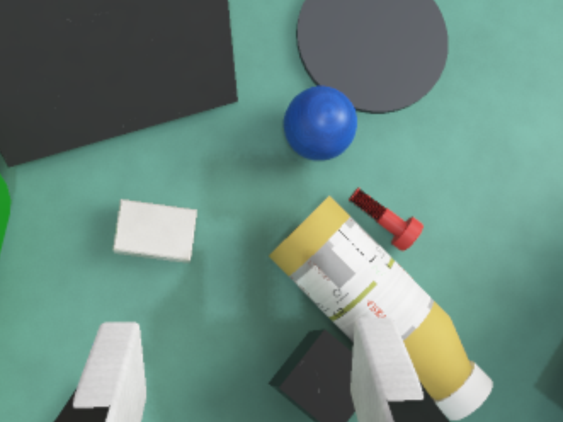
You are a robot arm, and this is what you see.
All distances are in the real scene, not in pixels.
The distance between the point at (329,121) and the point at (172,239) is 0.101 m.
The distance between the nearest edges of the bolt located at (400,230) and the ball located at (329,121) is 0.021 m.
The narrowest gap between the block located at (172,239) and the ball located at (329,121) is 0.062 m.
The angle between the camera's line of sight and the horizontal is 75°.
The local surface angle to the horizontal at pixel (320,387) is 0°.
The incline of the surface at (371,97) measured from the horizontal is 0°.
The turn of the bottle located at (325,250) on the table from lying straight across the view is 45°.
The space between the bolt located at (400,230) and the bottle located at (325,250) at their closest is 0.014 m.
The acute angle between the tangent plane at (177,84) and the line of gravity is 30°.
